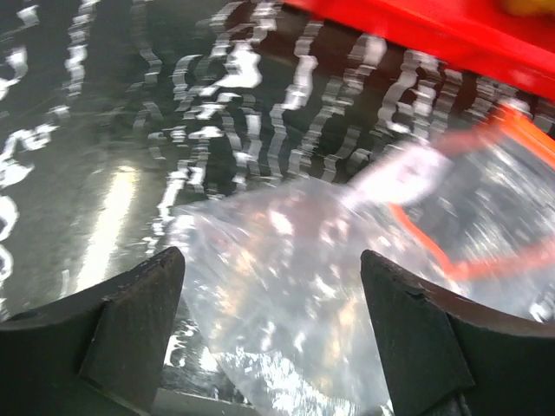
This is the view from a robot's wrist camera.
extra camera distance point (163, 274) compared to point (118, 293):
31 mm
straight-line distance the bag @ (295, 286) to point (118, 293):
245 mm
viewer distance to point (238, 88):
293 mm
the bag @ (295, 286) range from camera:
321 mm
point (296, 247) camera depth:
318 mm
point (186, 55) depth:
280 mm
